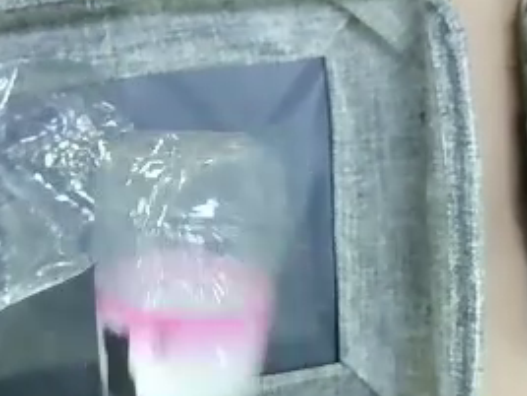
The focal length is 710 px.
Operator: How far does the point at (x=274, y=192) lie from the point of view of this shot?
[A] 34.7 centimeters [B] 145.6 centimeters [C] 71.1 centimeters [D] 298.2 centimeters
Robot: A
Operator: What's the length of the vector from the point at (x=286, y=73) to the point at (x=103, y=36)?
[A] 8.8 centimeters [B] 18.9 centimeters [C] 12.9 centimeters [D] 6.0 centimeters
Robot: A
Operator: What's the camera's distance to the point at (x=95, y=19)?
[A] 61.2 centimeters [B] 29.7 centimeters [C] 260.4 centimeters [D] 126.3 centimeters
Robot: B
